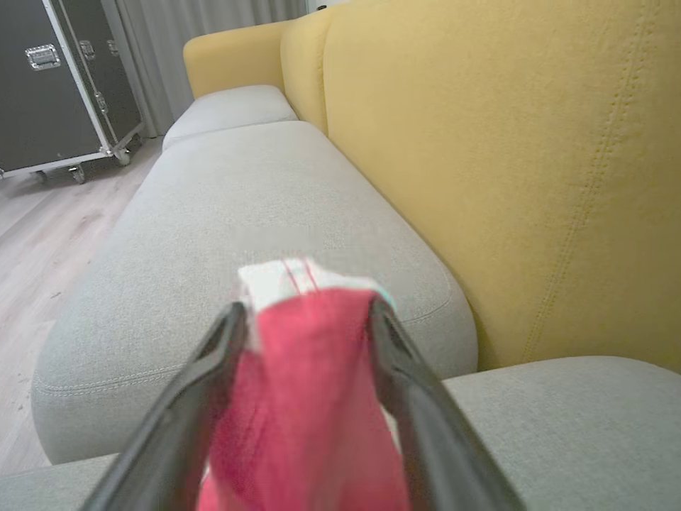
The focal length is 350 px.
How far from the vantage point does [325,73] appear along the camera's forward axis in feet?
3.879

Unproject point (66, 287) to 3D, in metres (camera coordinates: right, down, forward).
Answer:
(-0.931, 0.103, 1.078)

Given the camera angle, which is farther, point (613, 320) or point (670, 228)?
point (613, 320)

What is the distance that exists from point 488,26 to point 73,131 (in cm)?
228.9

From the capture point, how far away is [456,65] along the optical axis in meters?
0.457

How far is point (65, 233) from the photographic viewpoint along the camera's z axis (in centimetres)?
144.2

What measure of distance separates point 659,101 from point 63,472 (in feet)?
1.800

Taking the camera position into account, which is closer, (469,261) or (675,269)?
(675,269)

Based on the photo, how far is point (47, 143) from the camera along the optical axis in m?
1.869

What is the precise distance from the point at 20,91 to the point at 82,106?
311mm

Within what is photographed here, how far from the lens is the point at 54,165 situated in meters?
1.924

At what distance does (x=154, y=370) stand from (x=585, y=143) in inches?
18.00

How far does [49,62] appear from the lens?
1699 millimetres

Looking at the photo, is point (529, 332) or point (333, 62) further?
point (333, 62)

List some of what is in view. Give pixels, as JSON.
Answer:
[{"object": "red shorts", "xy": [301, 405]}]

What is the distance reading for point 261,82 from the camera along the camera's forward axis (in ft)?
7.309

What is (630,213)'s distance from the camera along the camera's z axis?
12.79 inches

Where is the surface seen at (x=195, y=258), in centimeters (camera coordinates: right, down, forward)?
(-20.5, 0.4, 47.6)
